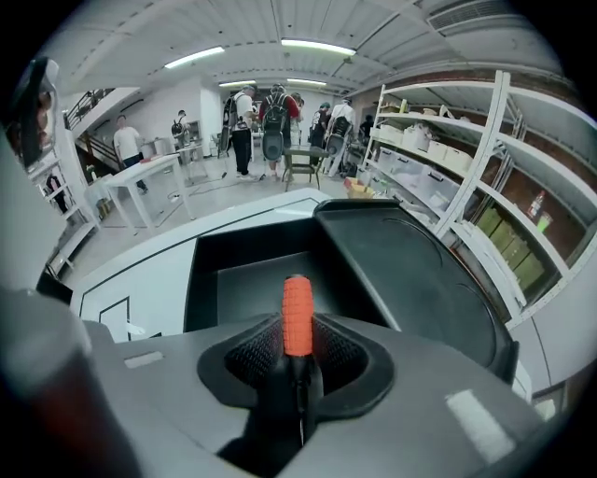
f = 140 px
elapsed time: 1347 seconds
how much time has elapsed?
1347 seconds have elapsed.

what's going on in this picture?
a gripper is holding a tool with a ridged handle over a table with a black tray on it, while several people stand around in a workshop-like room with shelves.

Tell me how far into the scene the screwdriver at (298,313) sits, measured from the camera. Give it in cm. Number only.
9.4

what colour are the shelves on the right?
white

